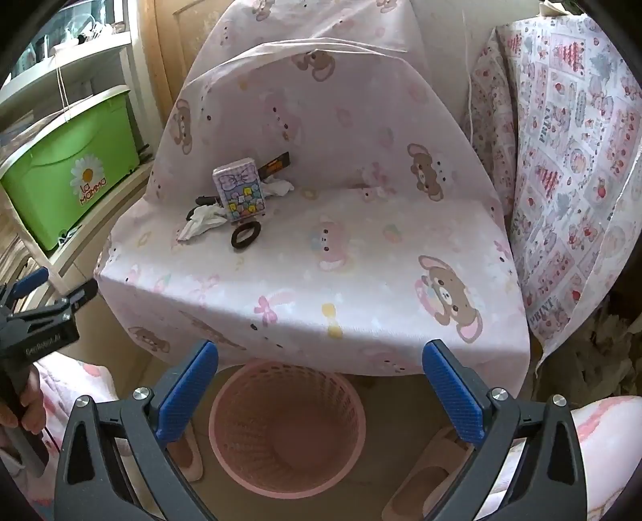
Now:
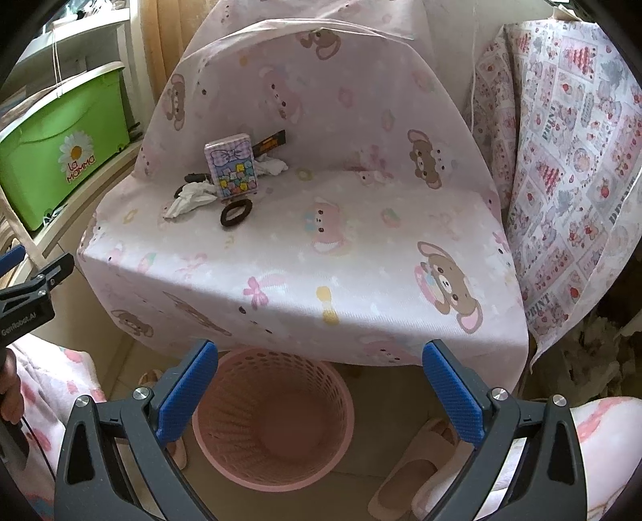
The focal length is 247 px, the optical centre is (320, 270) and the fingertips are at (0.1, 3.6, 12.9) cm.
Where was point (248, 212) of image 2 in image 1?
[257, 233]
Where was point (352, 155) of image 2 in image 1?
[354, 173]
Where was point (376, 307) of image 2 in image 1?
[377, 321]
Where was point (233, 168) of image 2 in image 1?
[241, 191]
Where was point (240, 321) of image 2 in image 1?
[252, 337]
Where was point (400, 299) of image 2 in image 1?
[401, 313]
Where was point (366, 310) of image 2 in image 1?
[369, 324]
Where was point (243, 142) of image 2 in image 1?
[249, 167]
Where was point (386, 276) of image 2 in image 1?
[387, 290]
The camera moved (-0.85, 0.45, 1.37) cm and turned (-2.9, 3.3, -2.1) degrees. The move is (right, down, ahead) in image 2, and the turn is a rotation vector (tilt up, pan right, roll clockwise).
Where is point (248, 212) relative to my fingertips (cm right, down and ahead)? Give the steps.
Same point in image 1: (257, 233)
Lens distortion: small
Without the rotation = (257, 233) rotated by (2.9, -3.3, 2.1) degrees = (243, 217)
Disparity in x = 243 - 248 = -5 px, too small to triangulate
Depth: about 25.1 cm
Right of the camera: about -7.7 cm
Down from the camera: about -6.2 cm
Offset = (right, down, depth) - fingertips = (-7.7, -6.2, 25.1) - (0.1, 3.6, 12.9) = (-7.8, -9.8, 12.2) cm
Would closing now pinch that exact spot? no
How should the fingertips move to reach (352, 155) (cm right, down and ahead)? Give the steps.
Same point in image 1: (354, 173)
Lens distortion: small
Without the rotation = (354, 173) rotated by (2.9, -3.3, 2.1) degrees = (344, 160)
Disparity in x = 344 - 352 = -8 px, too small to triangulate
Depth: about 30.1 cm
Right of the camera: about 4.3 cm
Down from the camera: about -15.2 cm
Offset = (right, down, depth) - fingertips = (4.3, -15.2, 30.1) - (0.1, 3.6, 12.9) = (4.2, -18.8, 17.2) cm
Would closing now pinch that exact spot? no
